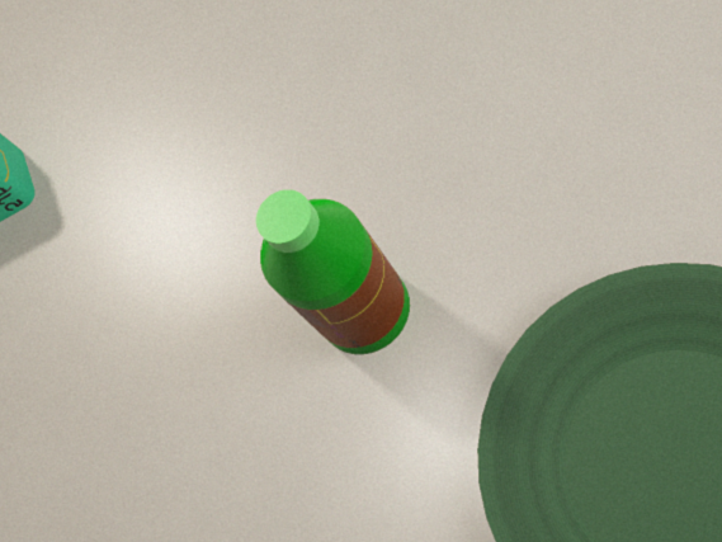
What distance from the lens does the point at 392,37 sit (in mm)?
708

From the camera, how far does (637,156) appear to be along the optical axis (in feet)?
2.036

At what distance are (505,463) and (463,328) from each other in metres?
0.093

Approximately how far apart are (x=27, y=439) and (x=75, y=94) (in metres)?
0.270

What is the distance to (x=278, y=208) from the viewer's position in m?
0.512

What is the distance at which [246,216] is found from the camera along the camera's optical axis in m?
0.689

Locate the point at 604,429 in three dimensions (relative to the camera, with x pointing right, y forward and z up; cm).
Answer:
(13.8, 56.2, -9.0)

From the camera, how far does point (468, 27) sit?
0.693 m

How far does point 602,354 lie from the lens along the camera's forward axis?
1.883 feet

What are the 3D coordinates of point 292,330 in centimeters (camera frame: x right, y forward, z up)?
(-4.4, 64.6, -3.9)

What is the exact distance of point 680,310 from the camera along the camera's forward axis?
56.6cm

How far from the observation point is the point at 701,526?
20.81 inches

